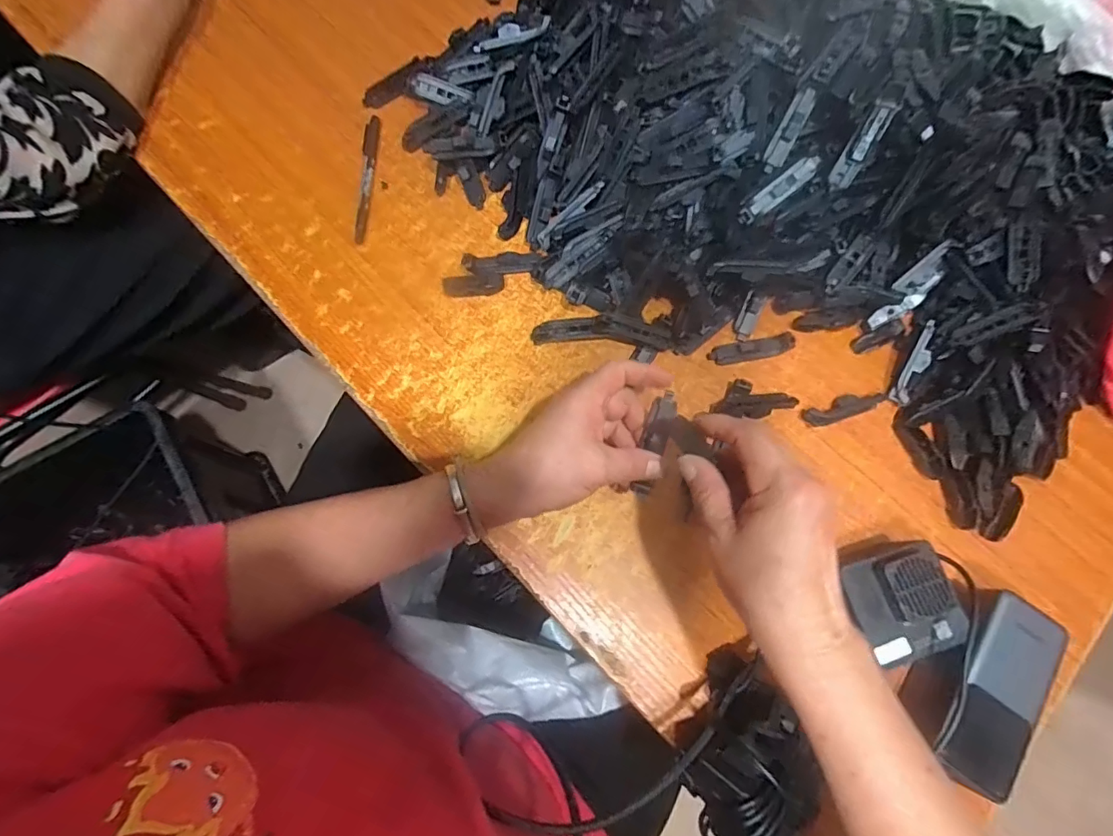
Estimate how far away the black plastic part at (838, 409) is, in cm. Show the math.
Opposite edges: (804, 422), (884, 393)
Physical size across the view ≈ 7.4 cm
Size in pixels = √((884 - 804)² + (422 - 393)²) = 85 px
Focal length ≈ 500 px
Depth = focal length × physical size / size in pixels = 500 × 7.4 / 85 = 43.5 cm
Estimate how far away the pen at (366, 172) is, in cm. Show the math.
Opposite edges: (374, 115), (361, 244)
Physical size across the view ≈ 12.3 cm
Size in pixels = √((374 - 361)² + (244 - 115)²) = 130 px
Depth = focal length × physical size / size in pixels = 500 × 12.3 / 130 = 47.3 cm
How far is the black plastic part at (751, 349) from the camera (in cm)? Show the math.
Opposite edges: (706, 357), (795, 341)
Physical size across the view ≈ 8.0 cm
Size in pixels = √((795 - 706)² + (357 - 341)²) = 90 px
Depth = focal length × physical size / size in pixels = 500 × 8.0 / 90 = 44.4 cm
